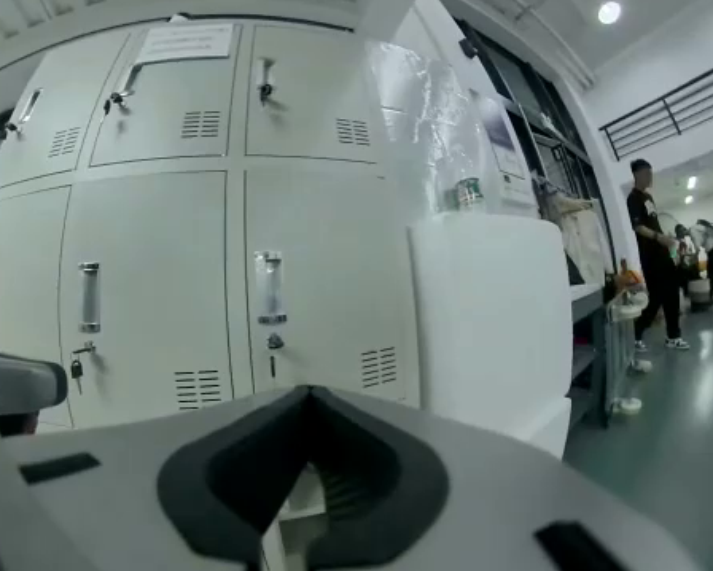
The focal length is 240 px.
Relative to the camera, point column 284, row 121 sits at a depth of 376 millimeters.
When point column 460, row 69 and point column 344, row 261 are compared by distance to the camera, the closer is point column 344, row 261.
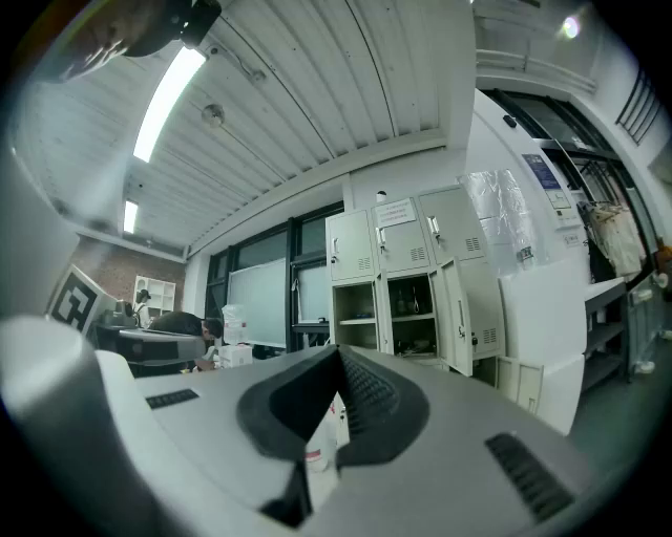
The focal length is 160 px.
Relative to the camera, point column 386, row 165 sits at a depth of 1474 millimeters.
When point column 422, row 187 and point column 293, row 236 are compared by distance to the camera, the closer is point column 422, row 187.
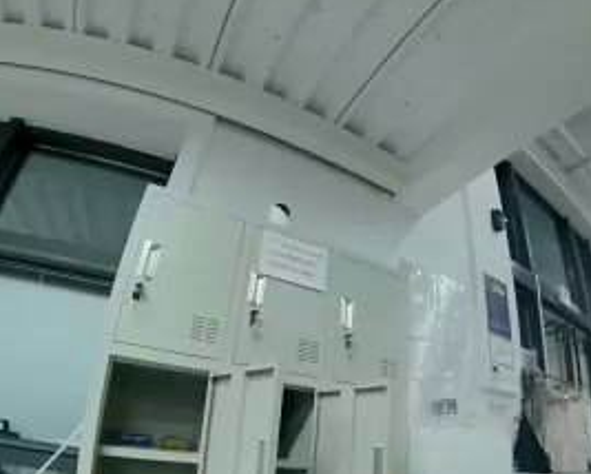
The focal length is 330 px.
Relative to the camera, point column 565, row 280 sits at a depth of 3684 millimeters.
When point column 175, row 441 and point column 375, row 187 are compared by distance to the camera, the closer is point column 175, row 441.
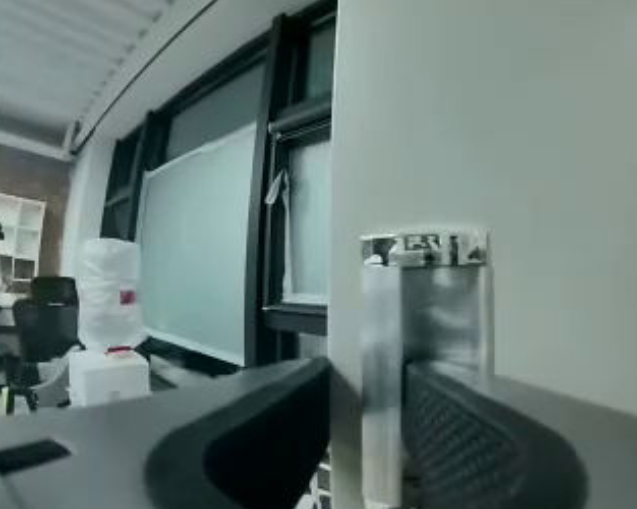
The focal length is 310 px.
Relative to the camera, point column 617, row 218 sits at a depth of 93 millimeters.
When point column 186, row 273 and point column 90, row 176 are compared by distance to the camera, the closer is point column 186, row 273.
